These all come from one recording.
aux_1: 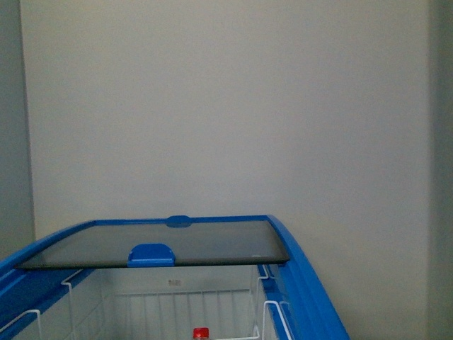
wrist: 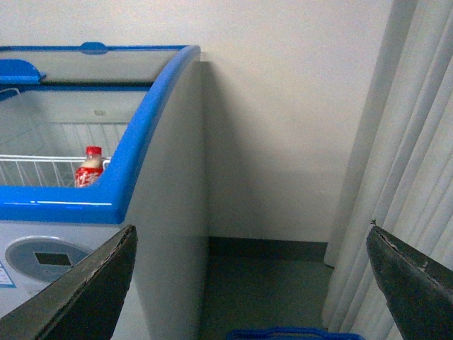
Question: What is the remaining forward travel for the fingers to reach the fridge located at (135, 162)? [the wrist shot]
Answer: 194 mm

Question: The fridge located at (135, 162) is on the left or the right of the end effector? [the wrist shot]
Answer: left

